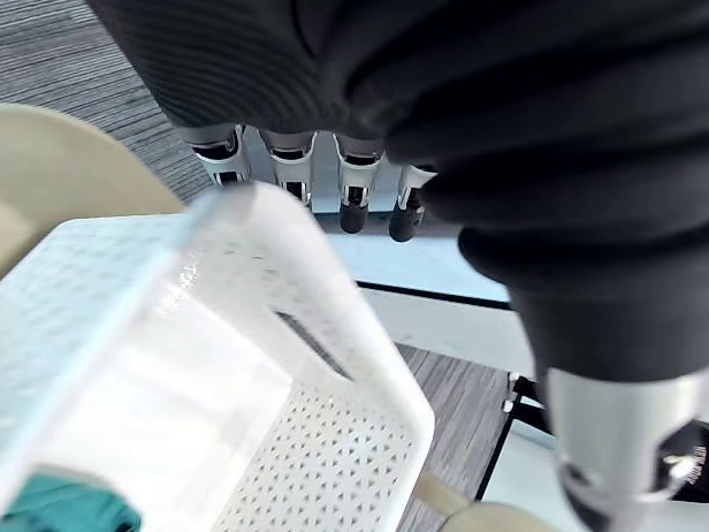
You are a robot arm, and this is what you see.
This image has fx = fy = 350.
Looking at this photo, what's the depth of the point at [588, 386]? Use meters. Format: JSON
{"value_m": 0.065}

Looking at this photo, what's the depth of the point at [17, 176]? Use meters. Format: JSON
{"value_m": 0.172}

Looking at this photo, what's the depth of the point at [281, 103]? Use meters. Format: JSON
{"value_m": 0.079}

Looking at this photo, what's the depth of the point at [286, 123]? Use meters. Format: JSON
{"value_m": 0.087}

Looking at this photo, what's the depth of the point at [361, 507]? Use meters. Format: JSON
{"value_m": 0.255}

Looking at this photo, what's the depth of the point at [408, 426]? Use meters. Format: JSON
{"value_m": 0.266}

